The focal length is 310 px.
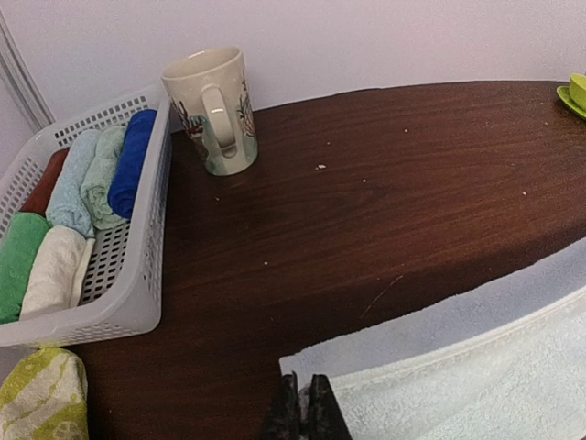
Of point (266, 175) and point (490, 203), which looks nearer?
point (490, 203)

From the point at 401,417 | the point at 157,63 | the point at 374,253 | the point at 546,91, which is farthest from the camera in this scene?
the point at 546,91

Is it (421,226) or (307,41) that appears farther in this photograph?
(307,41)

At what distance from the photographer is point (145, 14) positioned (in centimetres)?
31.2

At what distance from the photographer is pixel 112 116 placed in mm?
364

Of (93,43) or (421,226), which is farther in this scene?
(93,43)

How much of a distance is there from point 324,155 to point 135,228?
9.88 inches

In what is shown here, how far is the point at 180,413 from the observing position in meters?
0.20

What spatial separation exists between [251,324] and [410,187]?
0.22 meters

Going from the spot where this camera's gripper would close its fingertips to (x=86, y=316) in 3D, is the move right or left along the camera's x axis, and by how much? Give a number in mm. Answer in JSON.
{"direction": "left", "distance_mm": 125}

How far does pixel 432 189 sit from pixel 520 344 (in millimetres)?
188

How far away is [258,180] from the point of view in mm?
356

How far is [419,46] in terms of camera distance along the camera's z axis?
430 millimetres

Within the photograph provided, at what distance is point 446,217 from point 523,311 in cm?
12.2

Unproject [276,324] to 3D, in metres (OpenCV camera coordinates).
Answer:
(-0.021, 0.078, 0.243)

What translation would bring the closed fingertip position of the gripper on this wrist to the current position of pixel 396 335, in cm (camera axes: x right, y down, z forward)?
(7.3, 3.0, 12.9)

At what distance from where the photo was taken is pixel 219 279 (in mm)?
276

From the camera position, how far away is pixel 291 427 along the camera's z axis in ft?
0.22

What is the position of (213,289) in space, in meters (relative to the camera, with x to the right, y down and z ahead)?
(-0.080, 0.055, 0.270)

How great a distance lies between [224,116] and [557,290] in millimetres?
356

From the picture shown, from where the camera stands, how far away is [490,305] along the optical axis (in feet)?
0.75

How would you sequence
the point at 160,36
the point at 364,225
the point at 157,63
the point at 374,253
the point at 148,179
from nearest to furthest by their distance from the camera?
the point at 148,179
the point at 374,253
the point at 364,225
the point at 160,36
the point at 157,63

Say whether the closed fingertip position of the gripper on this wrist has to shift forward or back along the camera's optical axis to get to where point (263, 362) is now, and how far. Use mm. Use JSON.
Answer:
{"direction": "forward", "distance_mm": 130}

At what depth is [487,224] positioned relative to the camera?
11.08 inches

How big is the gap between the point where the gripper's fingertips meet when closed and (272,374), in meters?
0.14

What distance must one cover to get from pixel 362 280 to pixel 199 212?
0.635ft

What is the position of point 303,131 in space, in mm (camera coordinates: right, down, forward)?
(3, -134, 412)
